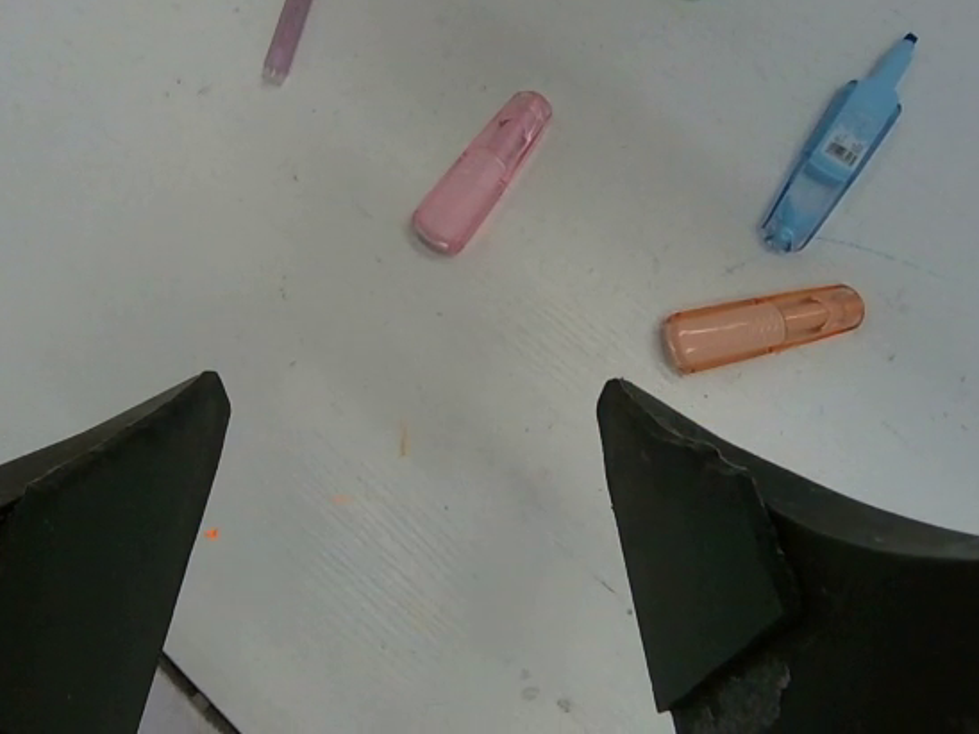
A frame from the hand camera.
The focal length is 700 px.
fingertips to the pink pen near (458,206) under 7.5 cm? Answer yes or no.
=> No
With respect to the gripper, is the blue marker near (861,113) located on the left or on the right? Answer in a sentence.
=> From the hand's current position, the blue marker near (861,113) is to the right.
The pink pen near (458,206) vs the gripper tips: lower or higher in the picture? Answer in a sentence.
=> In the picture, the pink pen near (458,206) appears higher than the gripper tips.
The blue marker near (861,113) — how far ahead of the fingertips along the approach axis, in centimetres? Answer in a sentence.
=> The forward offset of the blue marker near (861,113) from the gripper's fingertips along the approach axis is 18.1 cm.
